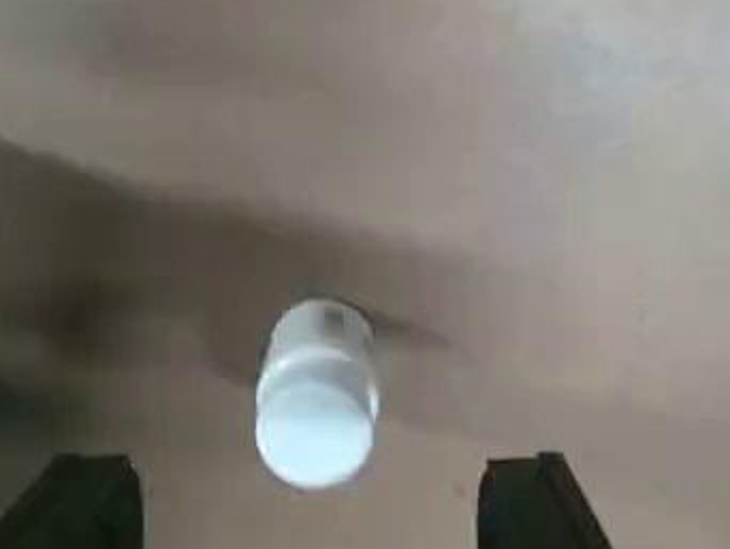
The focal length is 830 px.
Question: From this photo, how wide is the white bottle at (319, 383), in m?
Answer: 0.031 m

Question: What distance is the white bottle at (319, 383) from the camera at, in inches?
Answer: 7.9 in

